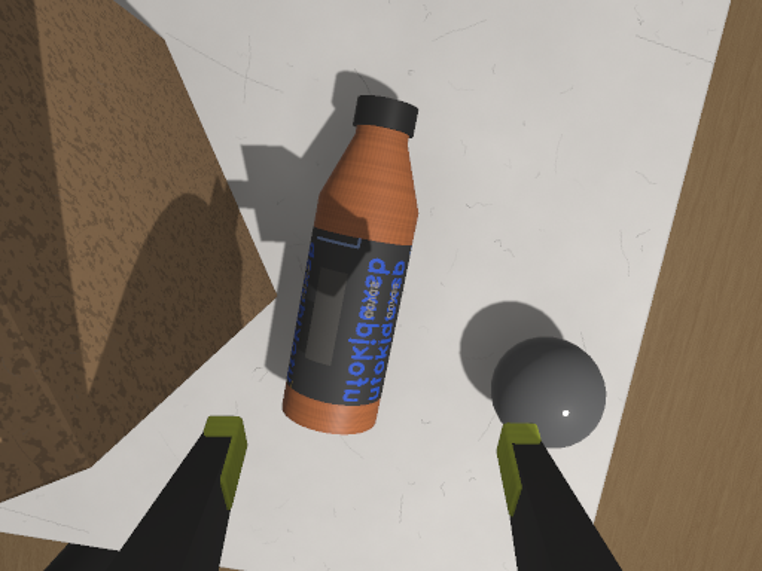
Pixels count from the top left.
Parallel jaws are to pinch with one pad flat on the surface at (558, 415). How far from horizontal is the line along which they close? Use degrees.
83°
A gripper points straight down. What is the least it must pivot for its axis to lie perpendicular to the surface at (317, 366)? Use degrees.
22°
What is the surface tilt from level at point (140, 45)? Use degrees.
90°
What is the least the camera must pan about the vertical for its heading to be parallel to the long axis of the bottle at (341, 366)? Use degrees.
12°
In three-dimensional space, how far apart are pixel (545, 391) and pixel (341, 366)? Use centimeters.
9.6 centimeters
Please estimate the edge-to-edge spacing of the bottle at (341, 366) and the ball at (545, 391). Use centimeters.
5.5 centimeters
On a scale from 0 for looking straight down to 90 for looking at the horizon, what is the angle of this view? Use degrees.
9°
